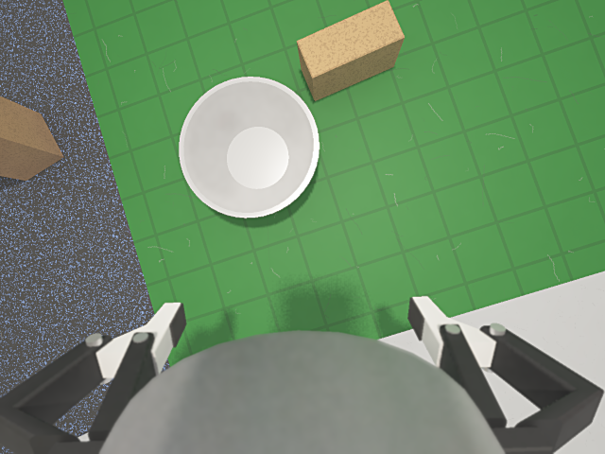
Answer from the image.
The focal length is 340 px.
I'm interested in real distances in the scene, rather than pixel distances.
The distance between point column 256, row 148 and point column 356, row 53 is 9.4 centimeters.
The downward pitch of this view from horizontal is 85°.
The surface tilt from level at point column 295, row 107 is 64°.
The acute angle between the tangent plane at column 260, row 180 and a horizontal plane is 0°.
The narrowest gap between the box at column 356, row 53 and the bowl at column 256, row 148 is 1.4 centimeters.
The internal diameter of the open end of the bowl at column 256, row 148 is 8.7 centimeters.
